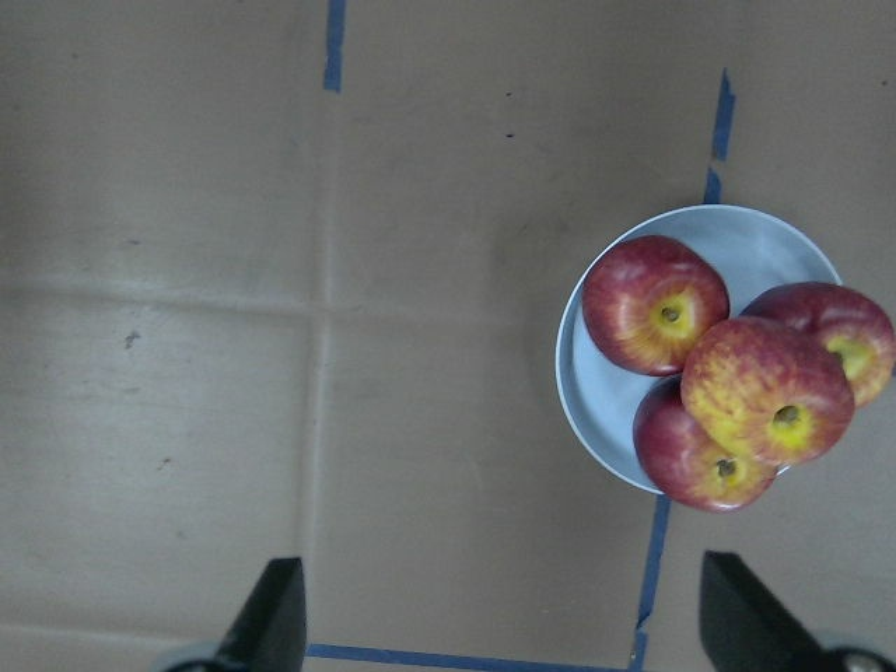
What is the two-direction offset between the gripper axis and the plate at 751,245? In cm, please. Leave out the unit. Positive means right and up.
16.8, 9.1

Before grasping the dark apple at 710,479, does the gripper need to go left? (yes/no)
No

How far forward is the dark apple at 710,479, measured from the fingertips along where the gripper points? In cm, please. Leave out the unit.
17.7

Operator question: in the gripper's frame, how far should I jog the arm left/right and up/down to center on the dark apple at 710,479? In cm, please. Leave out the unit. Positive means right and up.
12.3, -3.3

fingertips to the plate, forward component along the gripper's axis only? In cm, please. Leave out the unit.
23.9

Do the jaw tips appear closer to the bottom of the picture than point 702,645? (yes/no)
No

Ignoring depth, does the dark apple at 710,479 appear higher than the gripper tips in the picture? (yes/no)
Yes

